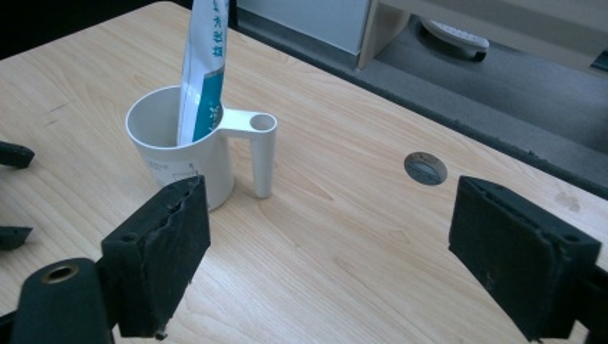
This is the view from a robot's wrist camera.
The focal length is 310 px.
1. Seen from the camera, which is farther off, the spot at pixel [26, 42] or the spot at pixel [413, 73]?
the spot at pixel [413, 73]
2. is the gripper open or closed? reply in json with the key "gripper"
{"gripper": "open"}
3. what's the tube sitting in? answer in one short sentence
the tube is in the white cup.
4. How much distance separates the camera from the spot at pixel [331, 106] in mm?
417 millimeters
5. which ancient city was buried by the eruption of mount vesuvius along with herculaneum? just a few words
pompeii
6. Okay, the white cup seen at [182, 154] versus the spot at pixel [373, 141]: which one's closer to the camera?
the white cup seen at [182, 154]
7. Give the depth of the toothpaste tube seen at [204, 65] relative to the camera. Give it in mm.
237 millimeters
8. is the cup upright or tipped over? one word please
upright
